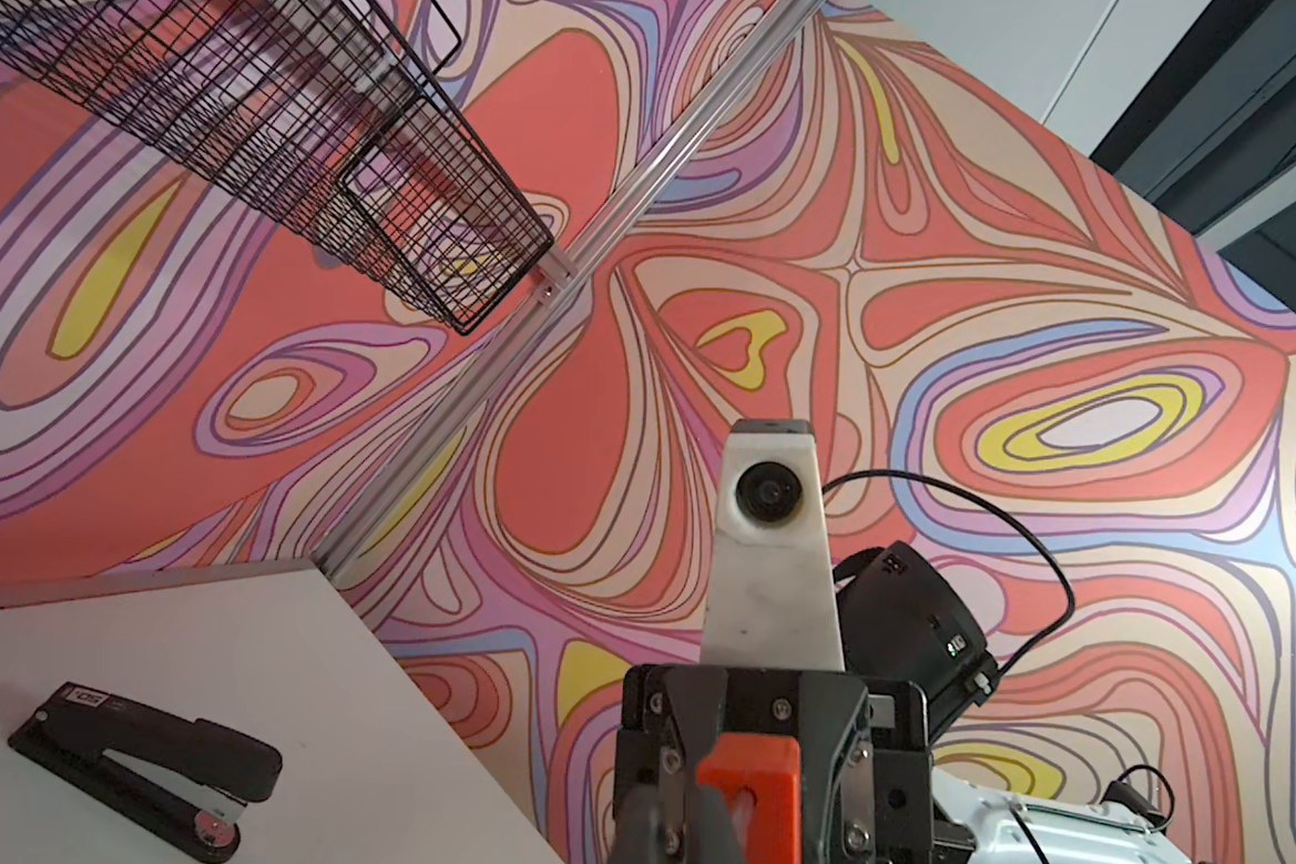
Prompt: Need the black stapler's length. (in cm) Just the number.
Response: 14.3

